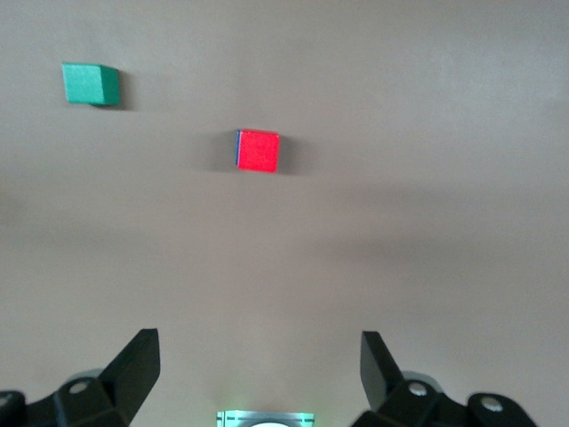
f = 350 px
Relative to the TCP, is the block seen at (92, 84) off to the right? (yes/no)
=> no
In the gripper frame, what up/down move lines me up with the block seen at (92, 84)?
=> 20 centimeters up
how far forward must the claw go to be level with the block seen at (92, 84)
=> 31 centimeters
